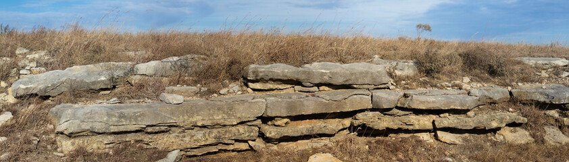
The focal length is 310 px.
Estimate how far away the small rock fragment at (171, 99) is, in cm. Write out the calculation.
Edge pixels: (158, 97), (184, 100)
Physical span ≈ 38.3 cm
Apparent span = √((184 - 158)² + (100 - 97)²) = 26 px
Distance from the camera = focal length · physical span / apparent span = 310 · 38.3 / 26 = 456.7 cm
